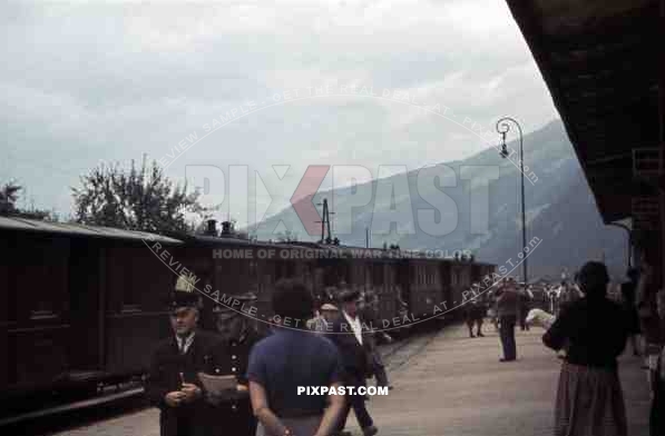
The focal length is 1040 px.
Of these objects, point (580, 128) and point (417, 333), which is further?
point (417, 333)

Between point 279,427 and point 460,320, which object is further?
point 460,320

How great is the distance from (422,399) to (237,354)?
380 inches

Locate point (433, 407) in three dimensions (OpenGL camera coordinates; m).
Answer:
(1.42, -2.66, -14.56)

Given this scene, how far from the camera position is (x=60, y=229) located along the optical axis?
1446 cm

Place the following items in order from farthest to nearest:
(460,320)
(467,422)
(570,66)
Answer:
(460,320), (467,422), (570,66)

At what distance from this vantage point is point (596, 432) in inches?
276

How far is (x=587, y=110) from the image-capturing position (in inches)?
462

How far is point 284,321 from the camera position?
210 inches

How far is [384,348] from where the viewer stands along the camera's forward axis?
29718 millimetres

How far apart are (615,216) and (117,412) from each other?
1869cm

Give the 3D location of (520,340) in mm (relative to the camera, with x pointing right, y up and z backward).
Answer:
(5750, -3760, -31731)

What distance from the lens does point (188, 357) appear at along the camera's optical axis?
6.40 meters

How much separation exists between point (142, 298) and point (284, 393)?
490 inches

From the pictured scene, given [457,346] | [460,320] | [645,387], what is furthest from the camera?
[460,320]

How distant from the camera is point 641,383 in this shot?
1612 centimetres

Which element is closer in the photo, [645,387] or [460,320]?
[645,387]

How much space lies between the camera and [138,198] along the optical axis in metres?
56.1

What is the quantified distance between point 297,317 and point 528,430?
7.04 meters

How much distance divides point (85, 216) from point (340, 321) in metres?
45.9

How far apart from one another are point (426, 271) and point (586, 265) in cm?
3313

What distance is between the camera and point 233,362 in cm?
649

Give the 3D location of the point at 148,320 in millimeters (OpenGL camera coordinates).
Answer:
(-3038, -1703, -17173)
